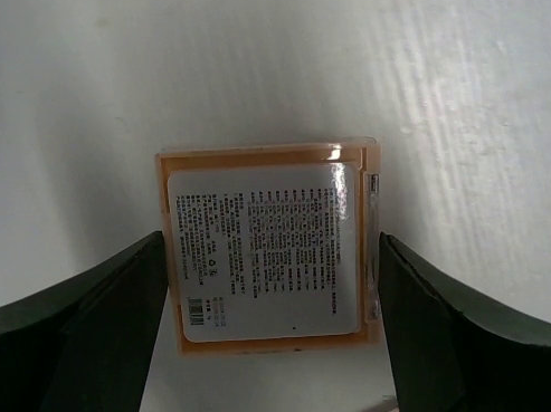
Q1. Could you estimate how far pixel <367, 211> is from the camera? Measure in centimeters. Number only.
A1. 13.9

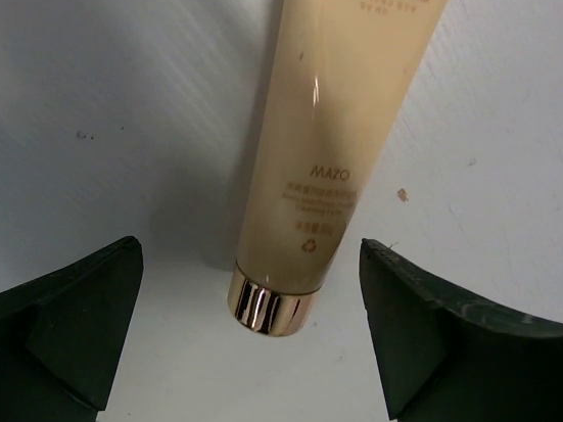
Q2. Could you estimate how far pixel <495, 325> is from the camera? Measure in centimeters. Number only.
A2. 7.1

